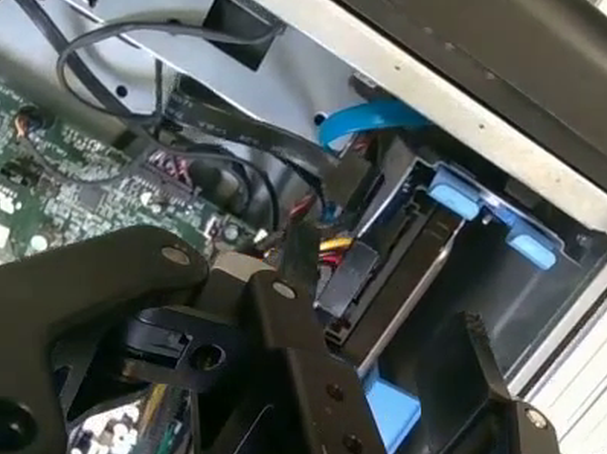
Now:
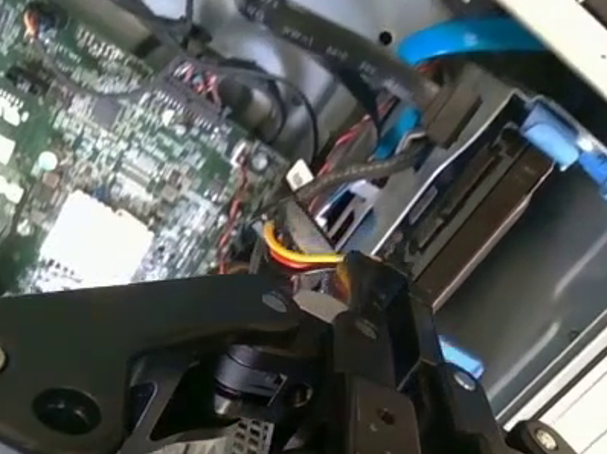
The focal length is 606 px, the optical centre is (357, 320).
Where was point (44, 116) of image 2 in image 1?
[36, 204]
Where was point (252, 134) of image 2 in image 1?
[223, 209]
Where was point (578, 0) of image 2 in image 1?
[451, 83]
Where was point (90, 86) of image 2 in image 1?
[76, 175]
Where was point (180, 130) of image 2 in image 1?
[157, 209]
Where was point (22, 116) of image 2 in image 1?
[16, 205]
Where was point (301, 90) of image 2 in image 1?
[262, 170]
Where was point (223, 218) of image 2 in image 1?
hidden
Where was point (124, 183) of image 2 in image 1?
hidden
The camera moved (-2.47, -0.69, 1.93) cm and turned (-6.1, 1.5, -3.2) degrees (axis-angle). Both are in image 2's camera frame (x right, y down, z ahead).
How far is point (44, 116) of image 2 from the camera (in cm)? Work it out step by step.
In image 1: (36, 204)
Lens distortion: small
Corrected for the turn = (36, 204) rotated by (6.1, -1.5, 3.2) degrees = (15, 114)
Disparity in x = 15 − 44 = -29 px
Pixels from centre = 15 − 357 = -342 px
Depth = (focal length × move right − pixels from centre × move ahead) / disparity = (606 × (-2.47) − (-342) × 1.93) / (-29) = (-1496.82 − (-660.06)) / (-29) = -836.76 / (-29) = 28.9 cm
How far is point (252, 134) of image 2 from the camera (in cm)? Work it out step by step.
In image 1: (223, 209)
Lens distortion: small
Corrected for the turn = (223, 209) rotated by (6.1, -1.5, 3.2) degrees = (211, 132)
Disparity in x = 211 − 252 = -41 px
Pixels from centre = 211 − 357 = -146 px
Depth = (focal length × move right − pixels from centre × move ahead) / disparity = (606 × (-2.47) − (-146) × 1.93) / (-41) = (-1496.82 − (-281.78)) / (-41) = -1215.04 / (-41) = 29.6 cm
